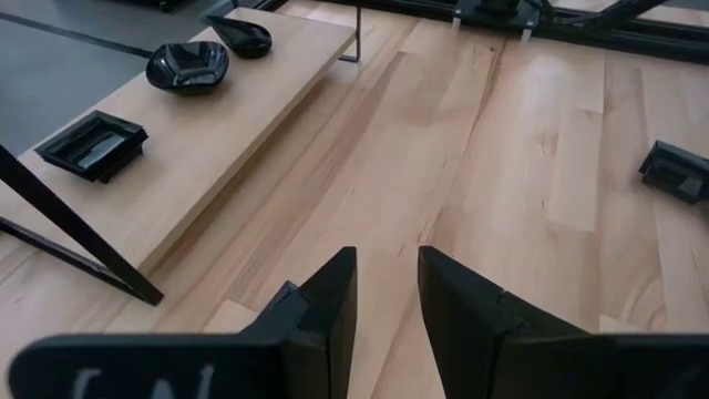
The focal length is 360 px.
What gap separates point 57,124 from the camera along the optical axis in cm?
181.7

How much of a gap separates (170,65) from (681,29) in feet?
2.255

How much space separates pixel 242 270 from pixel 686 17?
0.756 metres

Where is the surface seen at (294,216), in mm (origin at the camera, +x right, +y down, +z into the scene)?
(-60, 13, 341)

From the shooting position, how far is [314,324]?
2.44 inches

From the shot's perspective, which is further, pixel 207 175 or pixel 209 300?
pixel 207 175

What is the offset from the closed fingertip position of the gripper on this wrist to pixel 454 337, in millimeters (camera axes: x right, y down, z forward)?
(11, 10, -34)

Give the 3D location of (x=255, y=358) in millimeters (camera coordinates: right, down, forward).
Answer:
(-10, 15, 34)

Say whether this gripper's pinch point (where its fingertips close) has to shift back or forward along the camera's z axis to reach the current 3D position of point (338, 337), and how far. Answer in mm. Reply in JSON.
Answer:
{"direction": "back", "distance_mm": 41}

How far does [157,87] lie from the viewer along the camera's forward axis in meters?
0.366

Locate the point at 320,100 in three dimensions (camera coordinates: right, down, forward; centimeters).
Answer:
(-4.7, -13.0, 45.6)

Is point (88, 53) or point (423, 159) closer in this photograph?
point (423, 159)

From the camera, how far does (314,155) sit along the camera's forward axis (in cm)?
39.3

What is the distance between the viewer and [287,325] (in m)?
0.062

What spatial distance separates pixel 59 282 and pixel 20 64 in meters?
2.788

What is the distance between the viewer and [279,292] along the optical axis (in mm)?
289

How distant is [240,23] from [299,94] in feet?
0.433

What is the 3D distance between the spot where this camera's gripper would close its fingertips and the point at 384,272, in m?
0.198

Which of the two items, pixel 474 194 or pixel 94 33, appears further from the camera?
pixel 94 33

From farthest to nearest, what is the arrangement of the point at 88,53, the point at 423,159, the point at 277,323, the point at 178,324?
the point at 88,53
the point at 423,159
the point at 178,324
the point at 277,323

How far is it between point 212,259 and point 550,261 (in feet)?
0.960

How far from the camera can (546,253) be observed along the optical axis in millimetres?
312

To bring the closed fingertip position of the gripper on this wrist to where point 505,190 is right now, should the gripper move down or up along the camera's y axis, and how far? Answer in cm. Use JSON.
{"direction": "up", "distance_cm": 3.2}

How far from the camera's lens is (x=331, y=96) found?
1.513 feet

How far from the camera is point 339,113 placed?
439 millimetres

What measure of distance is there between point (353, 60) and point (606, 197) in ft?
1.174

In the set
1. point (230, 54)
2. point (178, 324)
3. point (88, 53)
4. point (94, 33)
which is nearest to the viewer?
point (178, 324)
